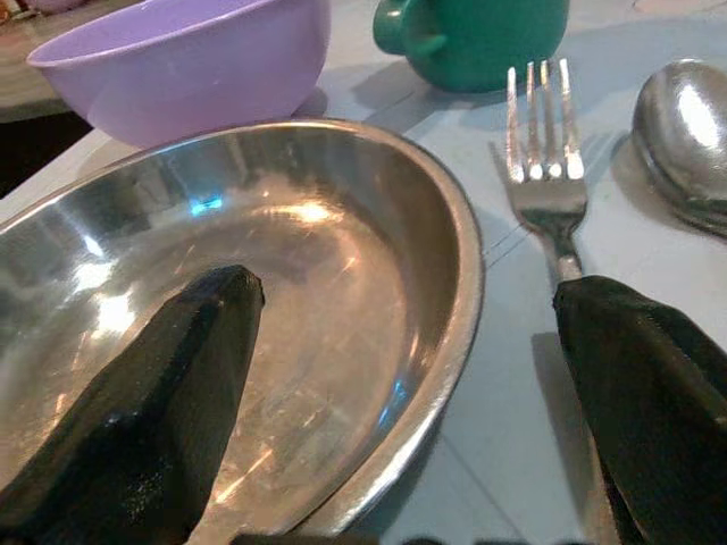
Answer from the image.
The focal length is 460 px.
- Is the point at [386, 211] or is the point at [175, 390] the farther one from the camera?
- the point at [386, 211]
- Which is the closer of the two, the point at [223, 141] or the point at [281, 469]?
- the point at [281, 469]
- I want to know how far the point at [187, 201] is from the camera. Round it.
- around 18 cm
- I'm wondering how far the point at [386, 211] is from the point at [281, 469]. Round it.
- around 8 cm
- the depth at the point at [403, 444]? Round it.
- around 7 cm
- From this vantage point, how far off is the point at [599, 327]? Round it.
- around 8 cm
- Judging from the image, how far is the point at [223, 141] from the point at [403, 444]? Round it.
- around 14 cm
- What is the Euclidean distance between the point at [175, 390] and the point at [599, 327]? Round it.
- around 7 cm
